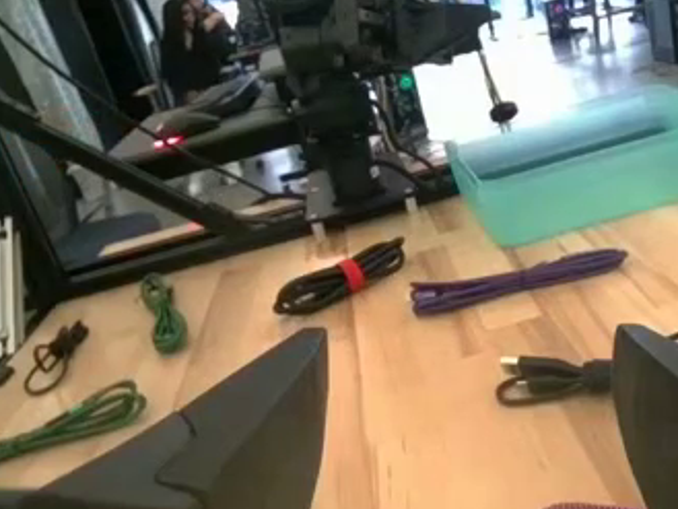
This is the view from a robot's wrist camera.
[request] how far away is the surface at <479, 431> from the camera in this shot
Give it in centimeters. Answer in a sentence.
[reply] The surface at <479, 431> lies at roughly 37.2 centimeters from the camera.
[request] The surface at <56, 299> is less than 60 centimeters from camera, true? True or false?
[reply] false
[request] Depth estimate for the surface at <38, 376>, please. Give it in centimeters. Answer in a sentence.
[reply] The distance from the camera to the surface at <38, 376> is 61.8 centimeters.
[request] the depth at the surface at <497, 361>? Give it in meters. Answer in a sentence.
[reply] The depth of the surface at <497, 361> is 0.427 meters.
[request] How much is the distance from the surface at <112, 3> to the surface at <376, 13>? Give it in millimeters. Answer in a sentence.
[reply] distance from the surface at <112, 3> to the surface at <376, 13> is roughly 5315 millimeters
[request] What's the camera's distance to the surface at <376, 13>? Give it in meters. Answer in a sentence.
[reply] From the viewpoint of this photo, the surface at <376, 13> is 0.576 meters away.
